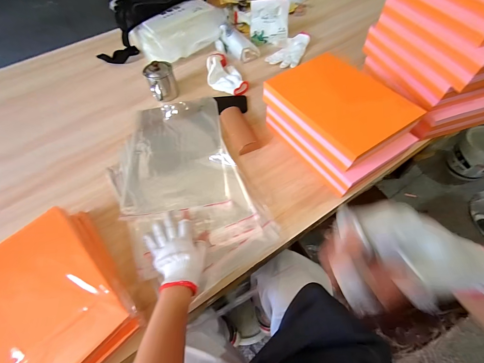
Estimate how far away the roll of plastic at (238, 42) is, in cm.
87.8
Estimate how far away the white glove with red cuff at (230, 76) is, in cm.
81.1
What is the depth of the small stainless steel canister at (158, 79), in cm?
76.2
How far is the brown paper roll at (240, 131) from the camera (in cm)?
67.4
